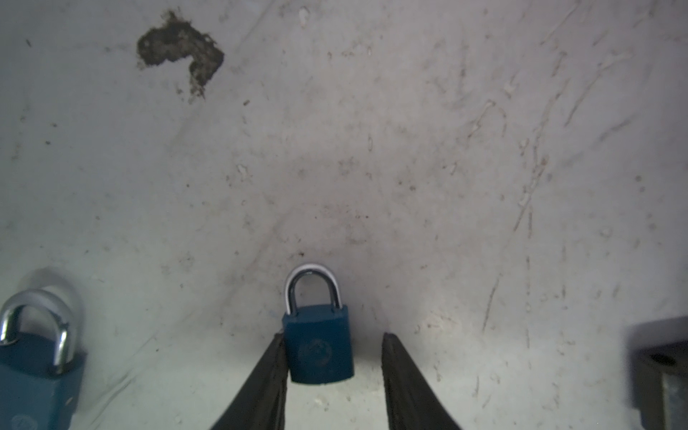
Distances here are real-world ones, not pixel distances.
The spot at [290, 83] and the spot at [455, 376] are 12 centimetres apart.
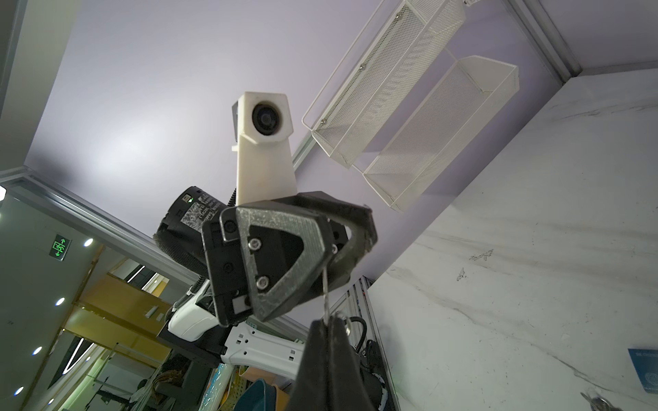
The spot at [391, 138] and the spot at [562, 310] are 42 centimetres apart.
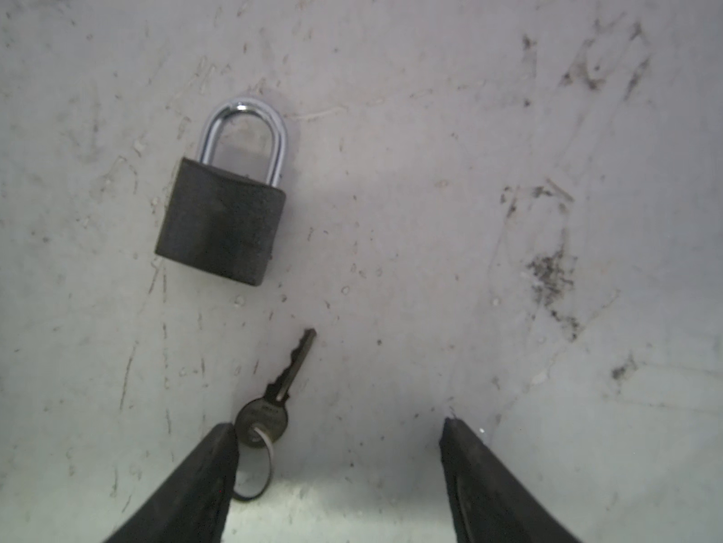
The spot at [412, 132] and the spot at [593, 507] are 13 centimetres apart.
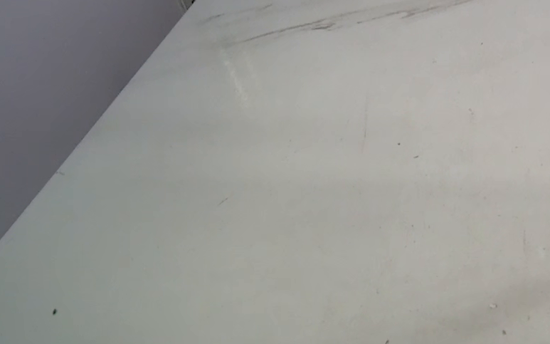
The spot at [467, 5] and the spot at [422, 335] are 24 centimetres apart.
